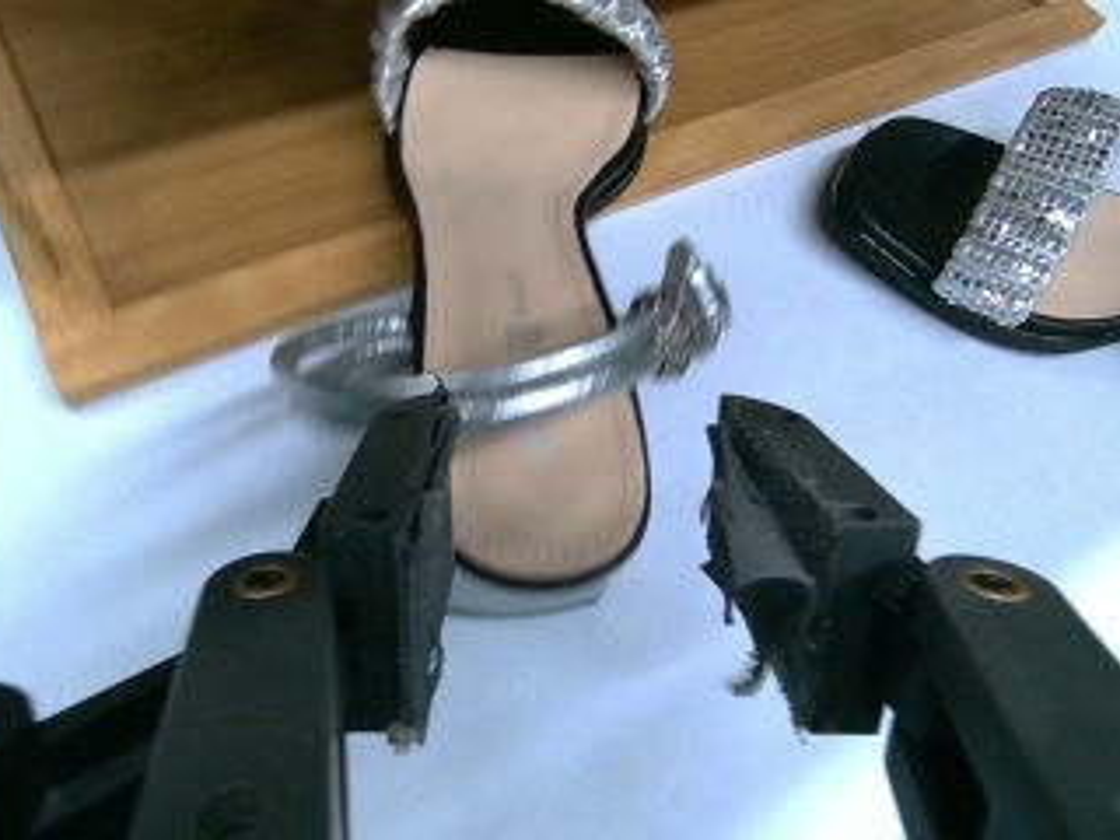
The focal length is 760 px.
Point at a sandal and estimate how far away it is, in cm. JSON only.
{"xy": [1107, 253], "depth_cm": 27.1}
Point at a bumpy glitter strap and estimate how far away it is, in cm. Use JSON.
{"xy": [1055, 166], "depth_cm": 24.5}
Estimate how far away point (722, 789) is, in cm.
19.0
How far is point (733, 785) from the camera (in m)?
0.191
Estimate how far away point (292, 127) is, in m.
0.260
